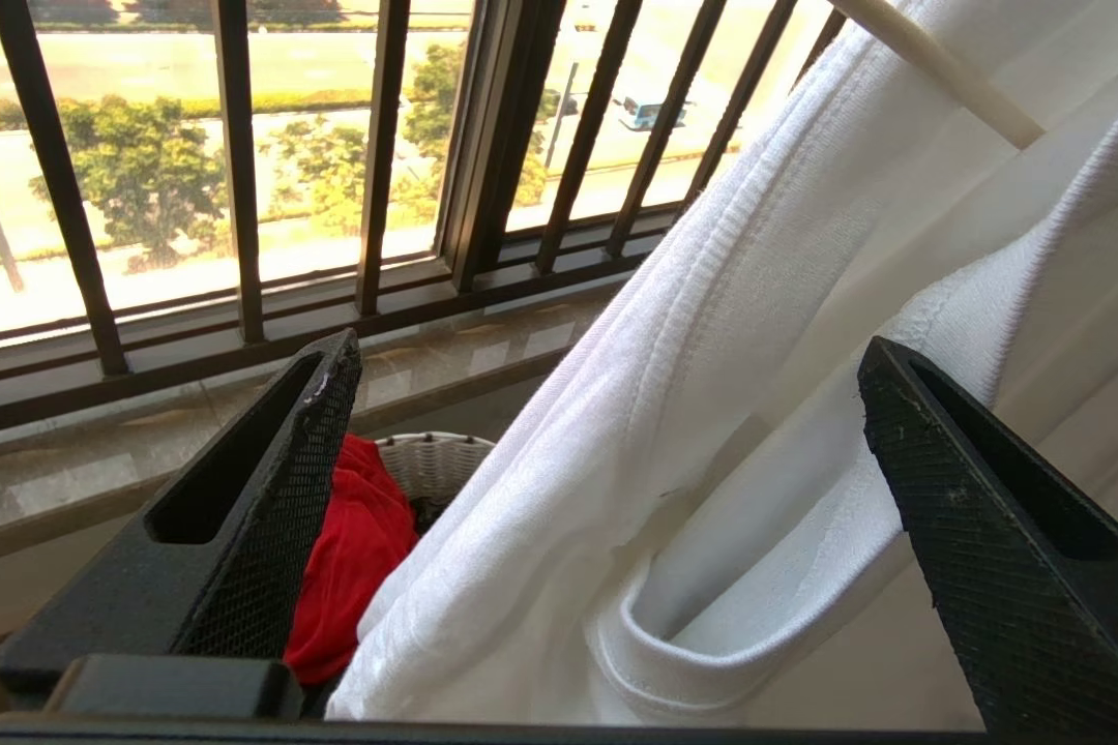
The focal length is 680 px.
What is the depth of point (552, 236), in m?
0.876
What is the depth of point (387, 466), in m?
0.674
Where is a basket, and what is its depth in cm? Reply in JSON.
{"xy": [430, 458], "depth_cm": 69.1}
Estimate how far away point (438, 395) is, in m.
0.819
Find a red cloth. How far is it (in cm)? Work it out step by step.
Pixel: (365, 541)
Opposite edges: (325, 680), (385, 468)
Span in the image = sqrt((385 - 325)^2 + (680 - 468)^2) = 220 px
Real span: about 18.2 cm
Depth = focal length * real span / span in the image = 680 * 18.2 / 220 = 56.3 cm
